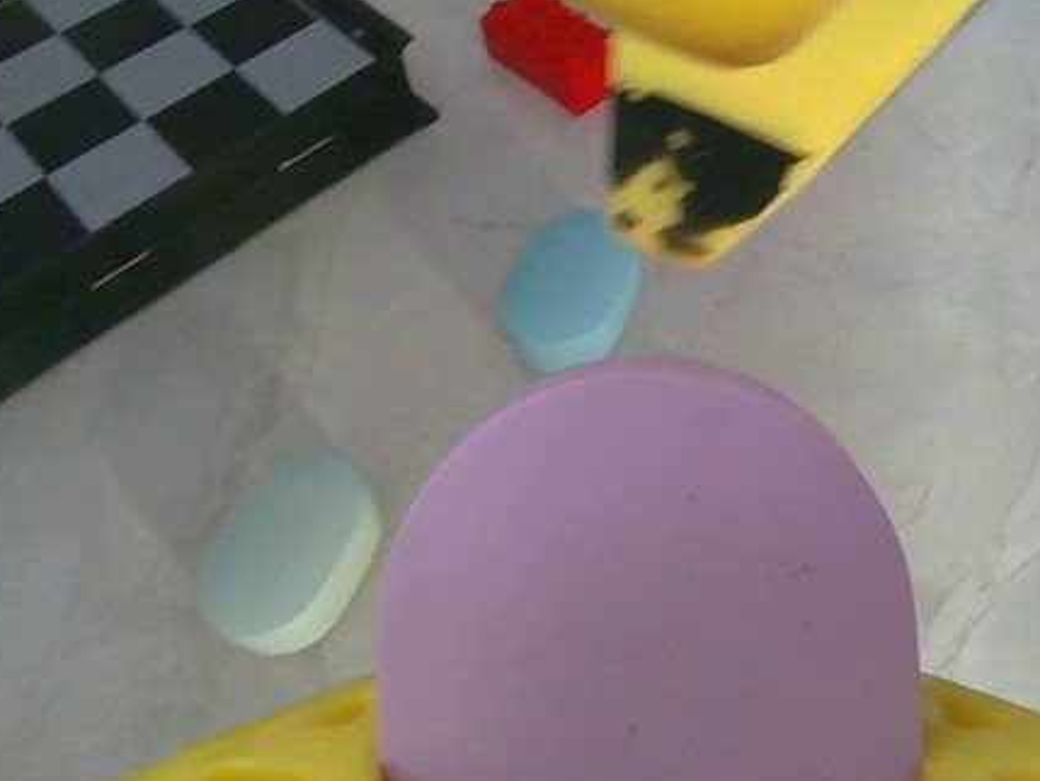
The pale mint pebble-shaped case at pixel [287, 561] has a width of 0.043 m.
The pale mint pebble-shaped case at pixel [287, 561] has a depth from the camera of 0.268 m.
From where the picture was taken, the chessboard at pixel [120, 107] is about 0.362 m away.
